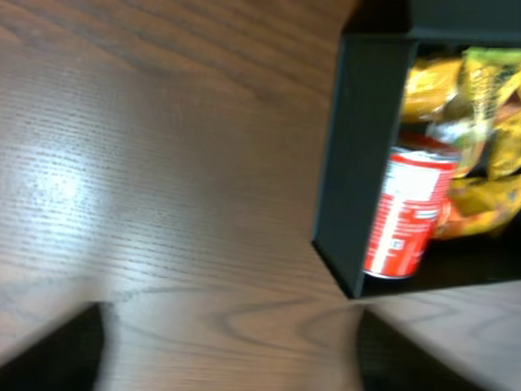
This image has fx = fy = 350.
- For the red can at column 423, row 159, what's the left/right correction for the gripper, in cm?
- 13.3 centimetres to the right.
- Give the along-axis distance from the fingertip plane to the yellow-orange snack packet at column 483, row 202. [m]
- 0.201 metres.
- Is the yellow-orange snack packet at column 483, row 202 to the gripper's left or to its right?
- Right.
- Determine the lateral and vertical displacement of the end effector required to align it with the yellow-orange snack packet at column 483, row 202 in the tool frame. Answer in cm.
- 22.4 centimetres to the right, then 6.7 centimetres down.
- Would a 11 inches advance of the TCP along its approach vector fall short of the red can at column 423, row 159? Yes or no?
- No.
